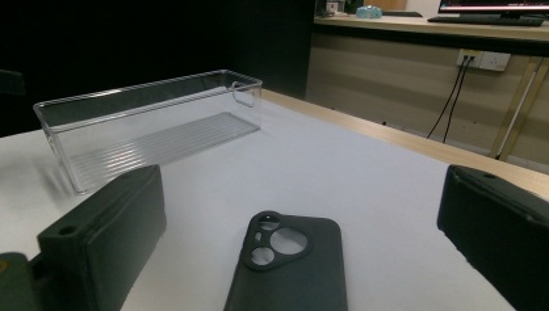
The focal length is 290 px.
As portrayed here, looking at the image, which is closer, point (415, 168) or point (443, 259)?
point (443, 259)

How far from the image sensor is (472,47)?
2.943 ft

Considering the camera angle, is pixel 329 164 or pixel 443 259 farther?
pixel 329 164

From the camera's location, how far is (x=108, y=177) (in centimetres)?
30.5

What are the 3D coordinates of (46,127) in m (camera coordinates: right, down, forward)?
(-0.211, -0.026, 0.262)

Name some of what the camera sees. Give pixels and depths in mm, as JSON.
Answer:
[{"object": "bin", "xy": [147, 122], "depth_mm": 311}, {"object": "case", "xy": [286, 274], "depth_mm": 198}]

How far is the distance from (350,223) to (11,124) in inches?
27.76

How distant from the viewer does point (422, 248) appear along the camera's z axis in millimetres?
231

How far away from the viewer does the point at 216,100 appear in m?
0.364

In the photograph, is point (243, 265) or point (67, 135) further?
point (67, 135)

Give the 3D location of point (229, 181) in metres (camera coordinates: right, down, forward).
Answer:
(-0.050, 0.029, 0.315)

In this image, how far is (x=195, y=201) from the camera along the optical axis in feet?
0.933

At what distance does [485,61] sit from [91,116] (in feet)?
4.635

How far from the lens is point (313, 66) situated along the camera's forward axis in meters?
1.754

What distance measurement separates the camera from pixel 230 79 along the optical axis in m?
0.450

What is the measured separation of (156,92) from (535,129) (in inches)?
57.97

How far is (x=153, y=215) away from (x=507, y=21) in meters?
1.684

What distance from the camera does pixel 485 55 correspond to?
1.164 meters
